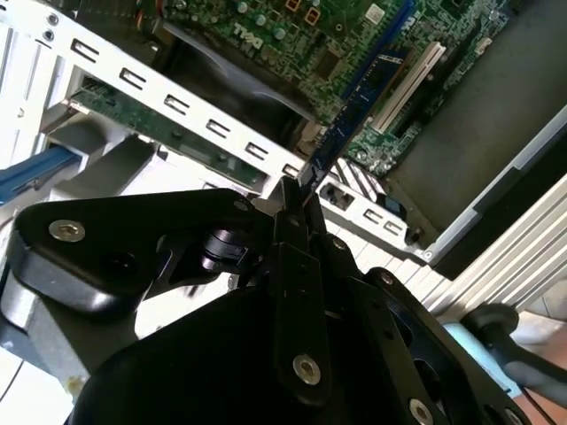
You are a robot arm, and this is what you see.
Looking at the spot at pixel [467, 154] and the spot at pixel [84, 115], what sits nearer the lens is the spot at pixel [467, 154].
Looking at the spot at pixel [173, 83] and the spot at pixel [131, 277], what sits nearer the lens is the spot at pixel [131, 277].
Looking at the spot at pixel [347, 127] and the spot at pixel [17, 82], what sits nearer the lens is the spot at pixel [347, 127].
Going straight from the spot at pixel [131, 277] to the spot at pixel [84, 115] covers 31.8 centimeters.
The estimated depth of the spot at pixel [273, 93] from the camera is 18.0 centimeters.
